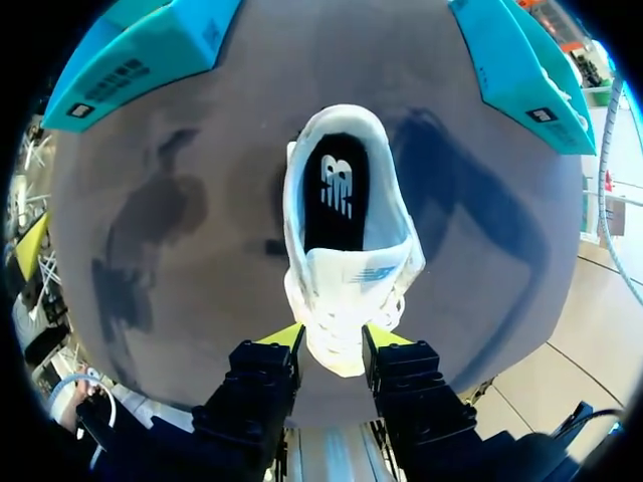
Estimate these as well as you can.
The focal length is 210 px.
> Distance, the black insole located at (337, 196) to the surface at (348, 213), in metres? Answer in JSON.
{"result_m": 0.019}
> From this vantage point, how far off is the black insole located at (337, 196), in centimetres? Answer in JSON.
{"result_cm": 19.2}
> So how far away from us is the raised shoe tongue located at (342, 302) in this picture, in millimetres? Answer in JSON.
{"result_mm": 144}
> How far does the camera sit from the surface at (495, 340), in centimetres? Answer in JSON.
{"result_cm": 34.8}
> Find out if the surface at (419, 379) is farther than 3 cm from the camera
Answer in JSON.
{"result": true}
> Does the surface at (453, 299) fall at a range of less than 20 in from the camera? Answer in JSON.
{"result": true}
